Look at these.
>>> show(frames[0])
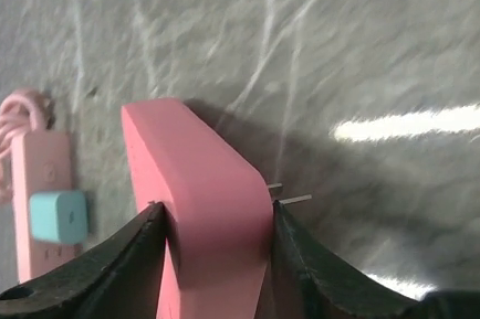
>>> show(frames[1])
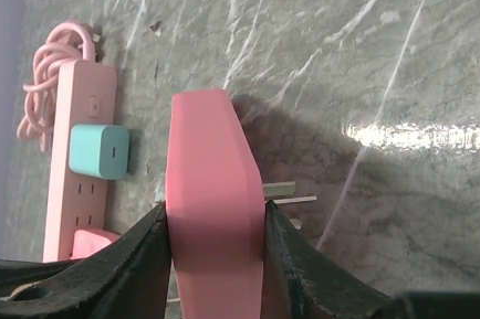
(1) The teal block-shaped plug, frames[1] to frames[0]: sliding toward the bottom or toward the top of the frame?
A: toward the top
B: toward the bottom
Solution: B
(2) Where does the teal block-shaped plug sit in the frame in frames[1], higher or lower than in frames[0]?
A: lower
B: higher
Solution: B
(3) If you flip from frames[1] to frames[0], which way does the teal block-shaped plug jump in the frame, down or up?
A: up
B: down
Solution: B
